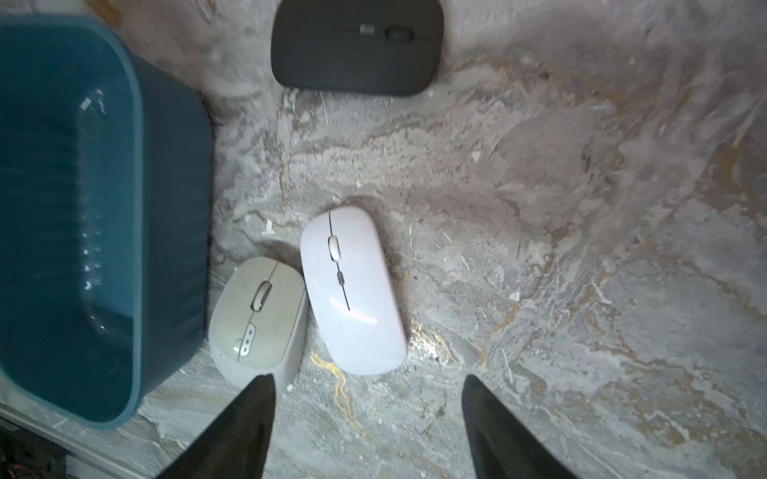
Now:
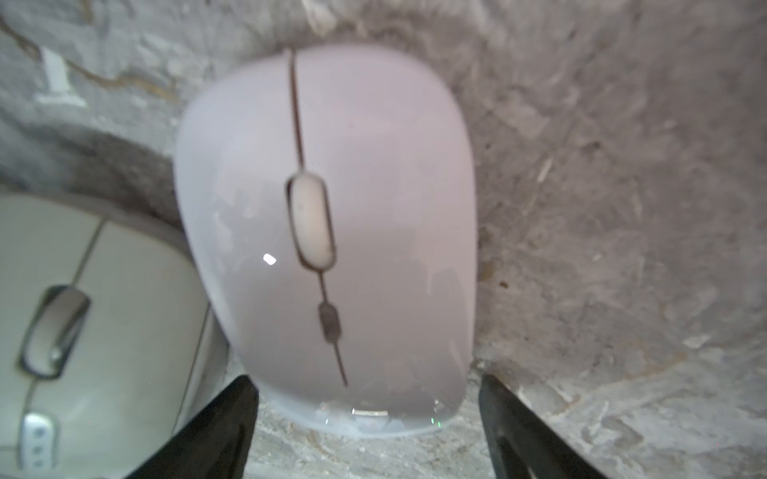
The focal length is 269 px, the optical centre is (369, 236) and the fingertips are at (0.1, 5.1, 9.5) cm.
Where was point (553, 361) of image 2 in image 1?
[457, 320]
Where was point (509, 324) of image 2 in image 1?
[426, 299]
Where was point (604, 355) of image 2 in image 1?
[479, 312]
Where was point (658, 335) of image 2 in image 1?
[496, 295]
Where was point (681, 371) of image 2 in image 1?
[523, 317]
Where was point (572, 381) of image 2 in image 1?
[474, 334]
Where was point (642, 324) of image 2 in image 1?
[484, 289]
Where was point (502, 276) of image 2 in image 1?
[413, 273]
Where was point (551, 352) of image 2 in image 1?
[452, 314]
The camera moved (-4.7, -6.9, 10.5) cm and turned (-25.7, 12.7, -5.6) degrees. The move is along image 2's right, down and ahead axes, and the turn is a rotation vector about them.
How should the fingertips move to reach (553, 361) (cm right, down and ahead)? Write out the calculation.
Match in image 1: (457, 320)
Lens distortion: small
Corrected for the turn = (457, 320) rotated by (25.7, -12.7, 5.6) degrees = (389, 200)
Parallax in x = 389 - 553 = -164 px
Pixels from centre = 389 - 369 = 20 px
Depth = (focal length * move right - pixels from centre * move ahead) / parallax = (269 * (-4.7) - 20 * 10.5) / (-164) = (-1264.3 - 210) / (-164) = -1474.3 / (-164) = 9.0 cm
Right of the camera ≈ 6.2 cm
Down from the camera ≈ 3.9 cm
From the fingertips = (right, down, depth) - fingertips = (6.2, 3.9, 9.0) - (0.1, 5.1, 9.5) = (6.1, -1.2, -0.5) cm
If I closed now, would that point be between the fingertips? no
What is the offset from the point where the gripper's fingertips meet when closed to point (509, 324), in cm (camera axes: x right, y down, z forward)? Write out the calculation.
Match in image 1: (426, 299)
Lens distortion: small
Corrected for the turn = (426, 299) rotated by (25.7, -12.7, 5.6) degrees = (364, 178)
Parallax in y = 178 - 324 = -146 px
Pixels from centre = 178 - 236 = -58 px
Depth = (focal length * move down - pixels from centre * move ahead) / parallax = (269 * (-6.9) - (-58) * 10.5) / (-146) = (-1856.1 - (-609)) / (-146) = -1247.1 / (-146) = 8.5 cm
Right of the camera ≈ 4.5 cm
Down from the camera ≈ 2.6 cm
From the fingertips = (right, down, depth) - fingertips = (4.5, 2.6, 8.5) - (0.1, 5.1, 9.5) = (4.4, -2.5, -1.0) cm
If I closed now, would that point be between the fingertips? no
